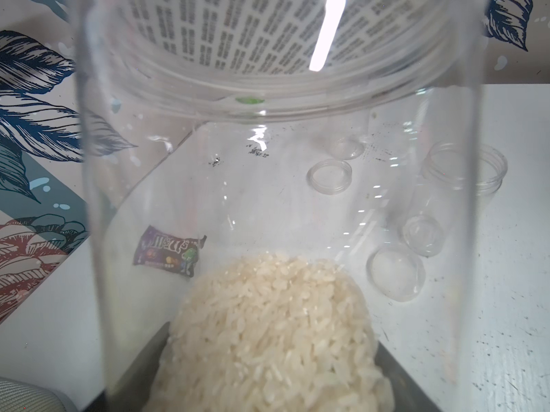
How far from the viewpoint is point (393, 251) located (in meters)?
0.296

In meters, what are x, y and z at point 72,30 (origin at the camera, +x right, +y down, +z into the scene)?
(-0.354, -0.287, 0.375)

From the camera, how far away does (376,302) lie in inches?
10.42

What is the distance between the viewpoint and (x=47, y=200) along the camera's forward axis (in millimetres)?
393

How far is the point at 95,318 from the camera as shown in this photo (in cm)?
31.2

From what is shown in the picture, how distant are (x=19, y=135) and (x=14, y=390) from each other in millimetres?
344

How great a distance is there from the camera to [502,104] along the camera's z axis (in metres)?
0.425

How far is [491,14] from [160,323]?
72.6 centimetres

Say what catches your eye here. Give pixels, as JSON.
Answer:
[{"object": "rice", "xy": [273, 320]}]

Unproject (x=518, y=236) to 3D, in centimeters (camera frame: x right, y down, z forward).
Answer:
(27.9, 3.3, 28.4)

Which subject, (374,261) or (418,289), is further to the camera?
(374,261)

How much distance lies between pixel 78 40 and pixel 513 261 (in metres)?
0.693

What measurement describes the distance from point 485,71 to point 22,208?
91.3 cm

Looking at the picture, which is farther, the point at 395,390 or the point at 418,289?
the point at 418,289

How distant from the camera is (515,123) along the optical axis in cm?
39.2

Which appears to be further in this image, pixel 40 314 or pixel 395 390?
pixel 40 314

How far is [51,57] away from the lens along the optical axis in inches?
14.14

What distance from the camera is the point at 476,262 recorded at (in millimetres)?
274
